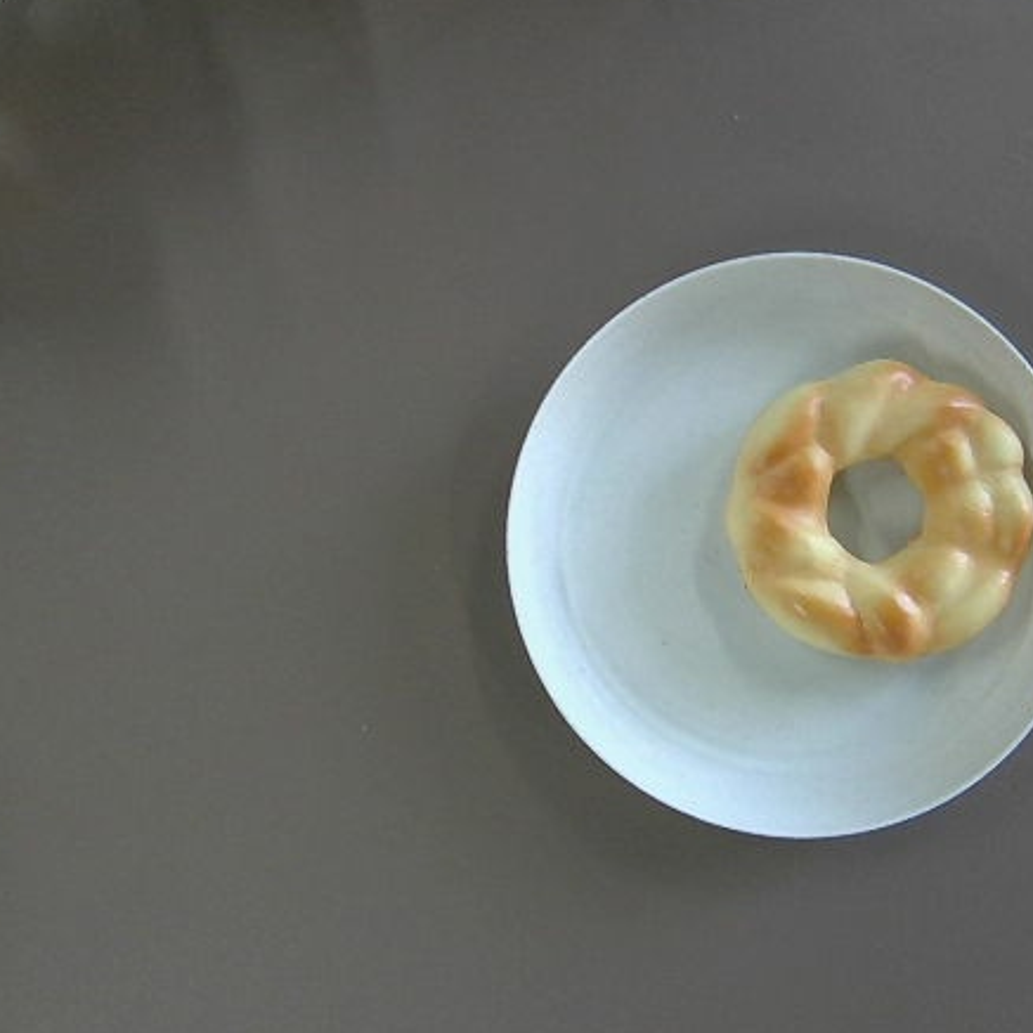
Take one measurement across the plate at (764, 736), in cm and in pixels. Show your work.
Physical size: about 20.4 cm
Opposite edges: (798, 254), (798, 835)
Size in the image = 835 - 254 = 581 px
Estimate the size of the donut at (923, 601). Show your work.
Physical size: about 10.4 cm
Opposite edges: (738, 455), (1018, 570)
Size in the image = sqrt((1018 - 738)^2 + (570 - 455)^2) = 303 px
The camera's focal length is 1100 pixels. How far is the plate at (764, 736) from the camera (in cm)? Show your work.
Distance = focal length * physical size / size in the image = 1100 * 20.4 / 581 = 38.6 cm
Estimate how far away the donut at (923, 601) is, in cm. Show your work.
Distance = focal length * physical size / size in the image = 1100 * 10.4 / 303 = 37.8 cm
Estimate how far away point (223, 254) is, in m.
0.416
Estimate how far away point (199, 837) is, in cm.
40.3
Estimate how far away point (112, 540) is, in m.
0.412
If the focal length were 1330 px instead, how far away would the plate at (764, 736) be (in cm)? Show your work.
Distance = focal length * physical size / size in the image = 1330 * 20.4 / 581 = 46.7 cm
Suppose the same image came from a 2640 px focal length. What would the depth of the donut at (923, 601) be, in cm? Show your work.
Distance = focal length * physical size / size in the image = 2640 * 10.4 / 303 = 90.6 cm
